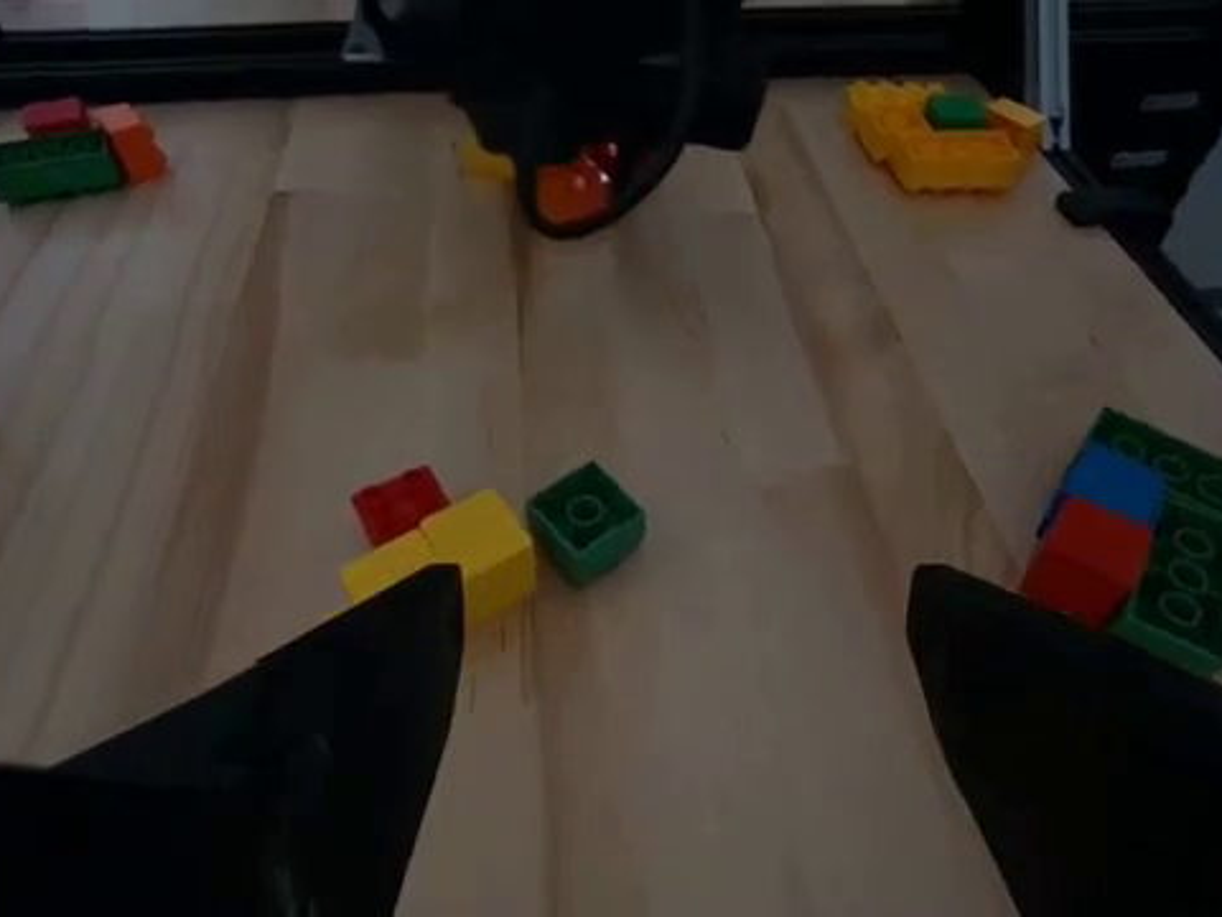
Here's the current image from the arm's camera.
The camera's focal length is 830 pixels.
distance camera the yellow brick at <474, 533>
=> about 0.286 meters
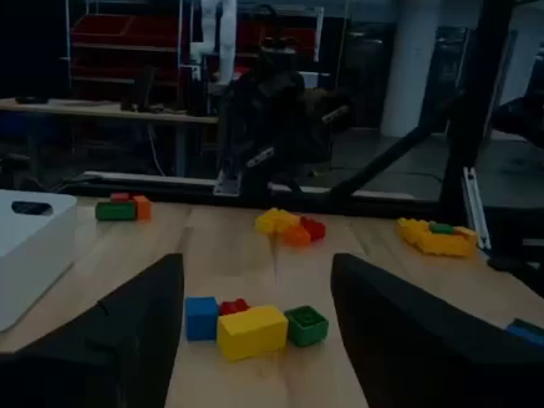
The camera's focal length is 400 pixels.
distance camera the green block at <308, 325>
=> about 0.381 meters
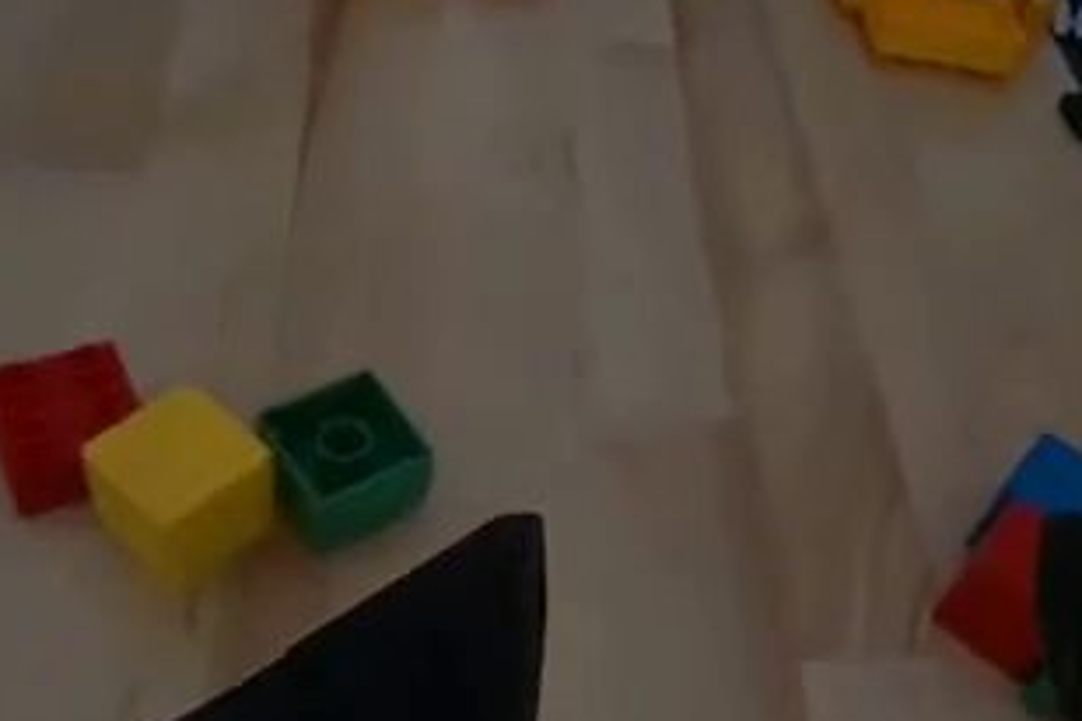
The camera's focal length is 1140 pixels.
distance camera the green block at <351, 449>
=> about 0.289 meters
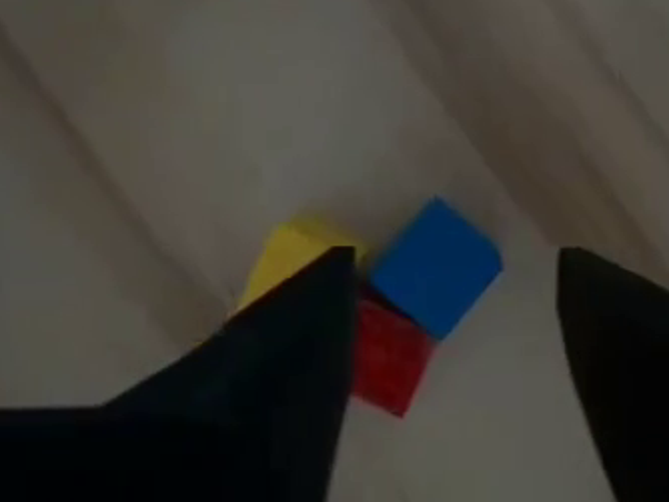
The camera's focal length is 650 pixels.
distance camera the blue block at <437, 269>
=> about 0.194 meters
